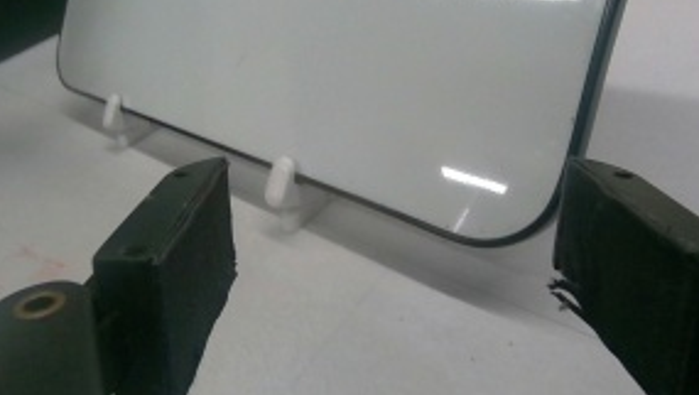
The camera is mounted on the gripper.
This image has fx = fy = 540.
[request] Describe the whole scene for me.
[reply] A glossy, pale panel with a dark rim and rounded corners rests against small white pegs on a light surface. Two dark gripper fingers reach in from the left and right sides. The picture is a little blurry and the lighting is dim.
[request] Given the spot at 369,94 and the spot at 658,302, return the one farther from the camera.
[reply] spot at 369,94
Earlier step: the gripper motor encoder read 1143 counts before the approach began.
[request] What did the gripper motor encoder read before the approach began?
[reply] It read 1143 counts.
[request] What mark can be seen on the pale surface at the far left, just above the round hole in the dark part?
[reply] A faint reddish smudge
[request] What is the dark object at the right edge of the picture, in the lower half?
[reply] It is one of the gripper's dark fingers, with a ragged edge.
